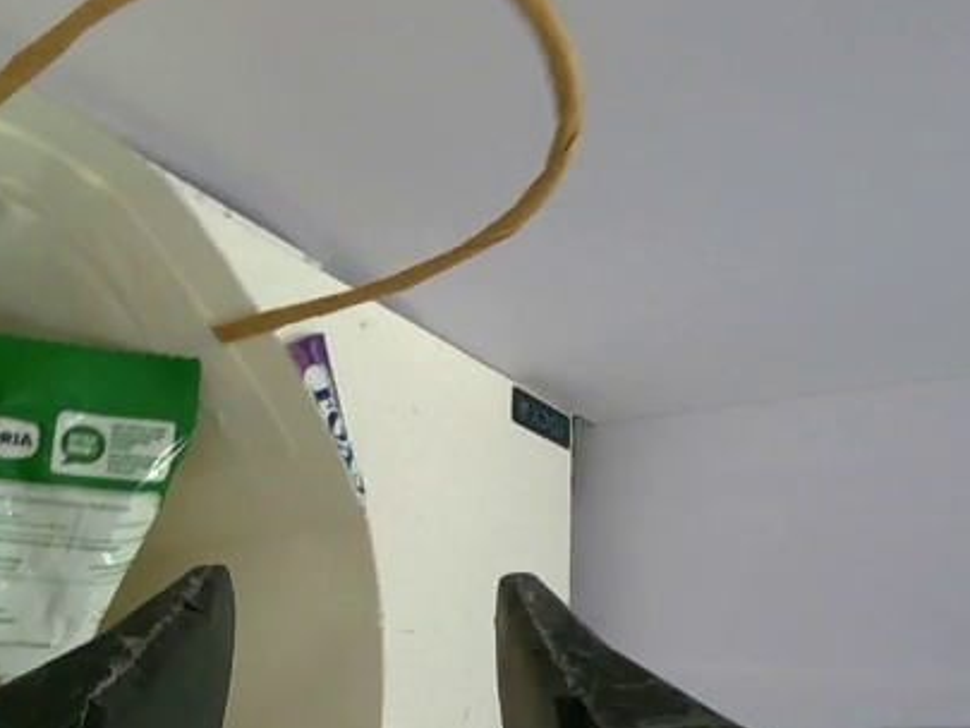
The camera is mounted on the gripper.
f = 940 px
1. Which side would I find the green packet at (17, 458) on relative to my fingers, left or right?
I'm going with left.
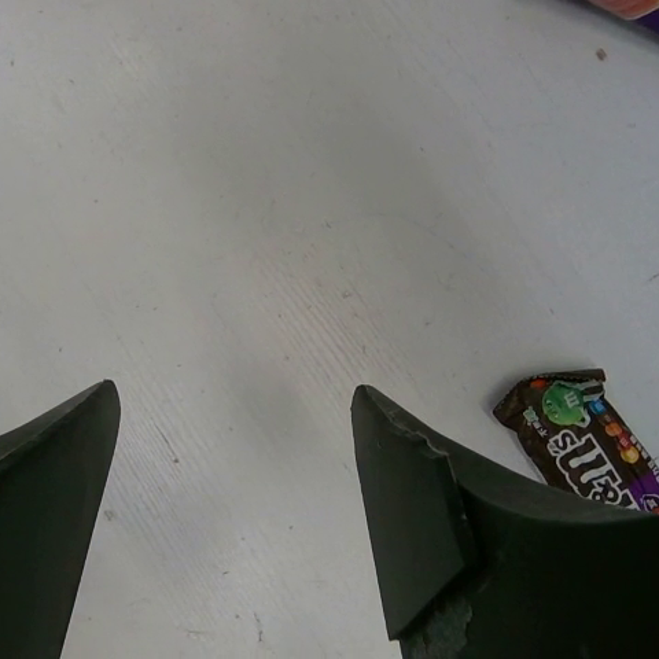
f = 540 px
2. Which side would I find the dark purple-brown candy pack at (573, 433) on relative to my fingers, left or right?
I'm going with right.
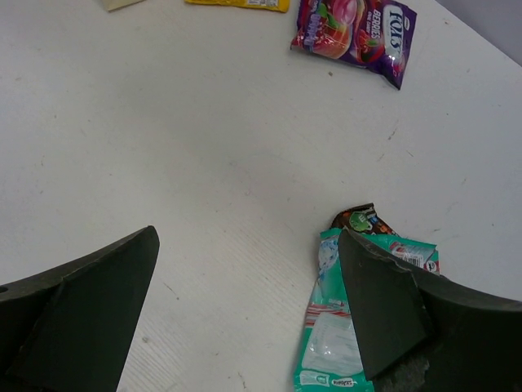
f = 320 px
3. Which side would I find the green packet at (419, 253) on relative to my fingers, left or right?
I'm going with right.
